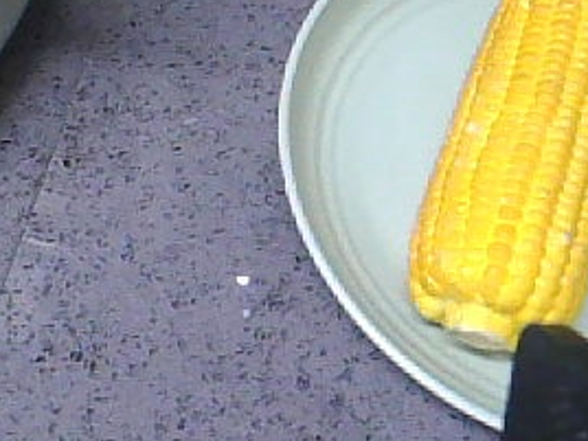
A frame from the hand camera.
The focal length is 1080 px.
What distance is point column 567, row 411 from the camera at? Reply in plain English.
107 millimetres.

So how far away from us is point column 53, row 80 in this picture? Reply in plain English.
Estimated at 375 millimetres.

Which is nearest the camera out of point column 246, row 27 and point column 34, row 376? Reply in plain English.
Should be point column 34, row 376.

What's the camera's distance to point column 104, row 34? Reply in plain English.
Maybe 386 millimetres.

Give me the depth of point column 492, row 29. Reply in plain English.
It's roughly 355 millimetres from the lens.

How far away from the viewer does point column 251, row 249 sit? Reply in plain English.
Estimated at 356 millimetres.

